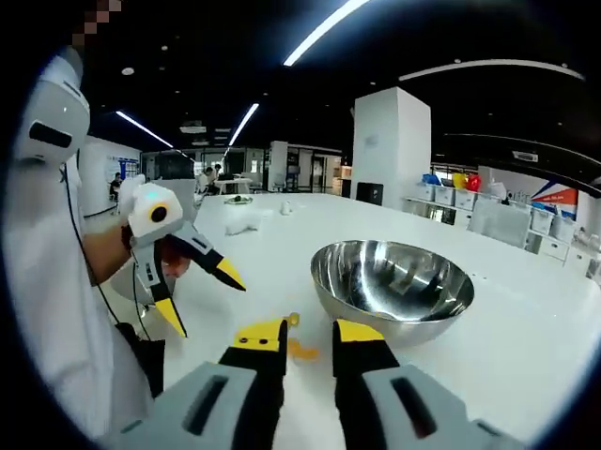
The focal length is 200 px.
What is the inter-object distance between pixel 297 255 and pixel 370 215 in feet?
2.212

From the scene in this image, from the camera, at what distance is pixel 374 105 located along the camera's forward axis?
274.3 cm

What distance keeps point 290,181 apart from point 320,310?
603.3 cm

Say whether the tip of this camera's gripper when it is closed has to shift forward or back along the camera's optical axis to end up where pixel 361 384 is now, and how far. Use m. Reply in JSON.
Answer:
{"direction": "back", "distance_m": 0.077}

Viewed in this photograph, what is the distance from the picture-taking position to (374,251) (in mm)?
285

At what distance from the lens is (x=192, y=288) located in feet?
0.937

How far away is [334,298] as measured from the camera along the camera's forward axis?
0.160 metres

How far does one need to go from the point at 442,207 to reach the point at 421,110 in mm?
1802

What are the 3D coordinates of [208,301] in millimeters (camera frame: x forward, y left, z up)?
(260, 155, -116)

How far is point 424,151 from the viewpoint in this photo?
8.954 feet

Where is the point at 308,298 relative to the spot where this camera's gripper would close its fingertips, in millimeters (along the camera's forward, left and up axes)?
(172, 13, -60)

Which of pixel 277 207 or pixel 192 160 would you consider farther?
pixel 192 160

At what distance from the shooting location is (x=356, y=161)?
10.732 feet

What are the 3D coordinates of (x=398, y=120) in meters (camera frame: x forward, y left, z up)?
(2.382, -1.297, 1.531)

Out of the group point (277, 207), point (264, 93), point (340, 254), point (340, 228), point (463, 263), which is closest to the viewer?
point (340, 254)

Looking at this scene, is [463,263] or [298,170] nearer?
[463,263]

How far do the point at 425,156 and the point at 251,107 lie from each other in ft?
12.632

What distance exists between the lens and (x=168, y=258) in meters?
0.224

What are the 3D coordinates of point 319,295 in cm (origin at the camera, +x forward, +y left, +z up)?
(19.5, -1.1, -7.2)

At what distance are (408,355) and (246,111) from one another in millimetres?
5231

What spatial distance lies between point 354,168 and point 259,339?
11.477 feet

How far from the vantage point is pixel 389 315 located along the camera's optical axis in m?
0.229

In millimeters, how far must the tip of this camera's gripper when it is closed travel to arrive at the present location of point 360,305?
140

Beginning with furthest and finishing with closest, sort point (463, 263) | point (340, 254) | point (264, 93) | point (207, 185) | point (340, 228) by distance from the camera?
point (207, 185) → point (264, 93) → point (340, 228) → point (463, 263) → point (340, 254)

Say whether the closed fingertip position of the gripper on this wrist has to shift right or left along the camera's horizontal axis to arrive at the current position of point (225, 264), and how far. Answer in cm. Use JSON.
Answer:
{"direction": "left", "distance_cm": 12.0}

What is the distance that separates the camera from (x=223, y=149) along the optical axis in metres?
5.903

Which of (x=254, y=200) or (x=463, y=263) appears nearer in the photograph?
(x=463, y=263)
